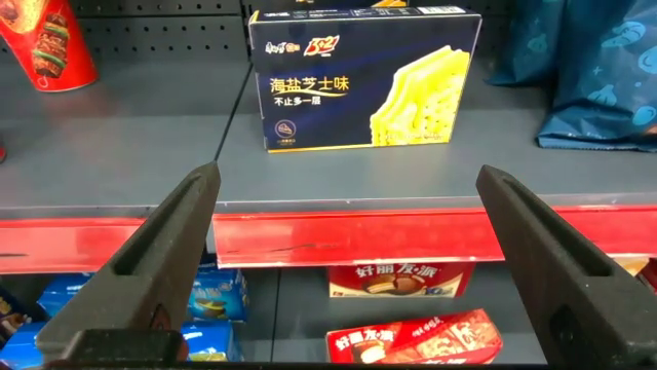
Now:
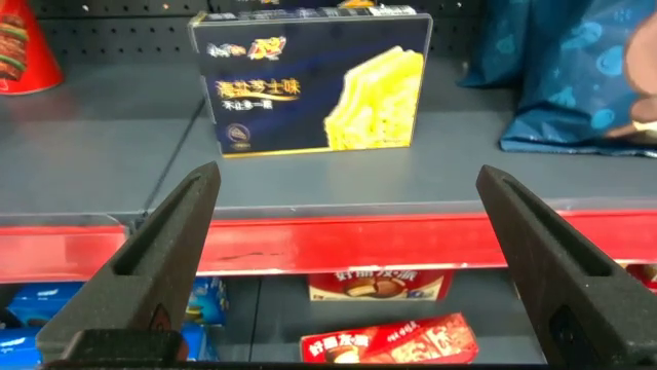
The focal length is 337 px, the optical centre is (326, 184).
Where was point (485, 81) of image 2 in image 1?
[515, 80]
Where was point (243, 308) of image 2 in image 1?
[264, 304]
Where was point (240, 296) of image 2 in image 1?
[260, 293]
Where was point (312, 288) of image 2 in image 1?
[332, 284]
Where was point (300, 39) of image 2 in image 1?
[353, 37]
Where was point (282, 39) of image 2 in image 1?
[336, 36]
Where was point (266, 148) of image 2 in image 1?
[310, 144]
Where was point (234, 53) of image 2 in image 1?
[288, 50]
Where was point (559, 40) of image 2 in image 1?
[600, 39]
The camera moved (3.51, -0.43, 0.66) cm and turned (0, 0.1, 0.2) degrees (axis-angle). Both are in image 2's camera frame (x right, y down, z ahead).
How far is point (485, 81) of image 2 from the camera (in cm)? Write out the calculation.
In image 1: (515, 80)
Lens distortion: small
Corrected for the turn = (515, 80) rotated by (0, -0.1, -0.2) degrees = (514, 79)
Parallax in x = 514 - 485 = 29 px
Pixels from centre = 514 - 326 = 188 px
Depth = (focal length · move right - pixels from centre · move ahead) / parallax = (337 · 3.51 - 188 · 0.66) / 29 = (1182.87 - 124.08) / 29 = 1058.79 / 29 = 36.5 cm
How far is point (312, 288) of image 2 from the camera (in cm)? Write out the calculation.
In image 1: (332, 284)
Lens distortion: small
Corrected for the turn = (332, 284) rotated by (0, -0.1, -0.2) degrees = (332, 284)
Parallax in x = 332 - 312 = 20 px
Pixels from centre = 332 - 326 = 6 px
Depth = (focal length · move right - pixels from centre · move ahead) / parallax = (337 · 3.51 - 6 · 0.66) / 20 = (1182.87 - 3.96) / 20 = 1178.91 / 20 = 58.9 cm
